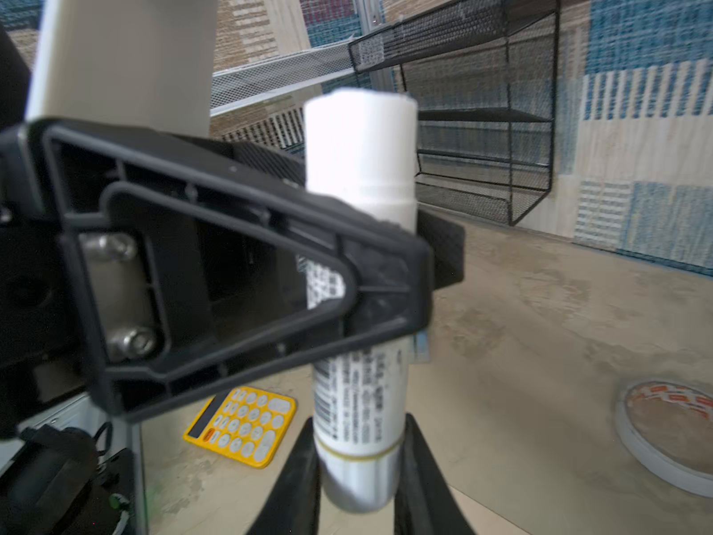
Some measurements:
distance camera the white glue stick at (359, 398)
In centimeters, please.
roughly 6.6 centimeters
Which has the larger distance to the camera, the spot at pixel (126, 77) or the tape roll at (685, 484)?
the tape roll at (685, 484)
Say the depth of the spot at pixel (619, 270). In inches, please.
roughly 18.0 inches
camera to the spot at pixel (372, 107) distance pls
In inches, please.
roughly 2.2 inches
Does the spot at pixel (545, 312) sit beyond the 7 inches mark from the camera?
yes
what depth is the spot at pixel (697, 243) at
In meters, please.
roughly 0.427 meters
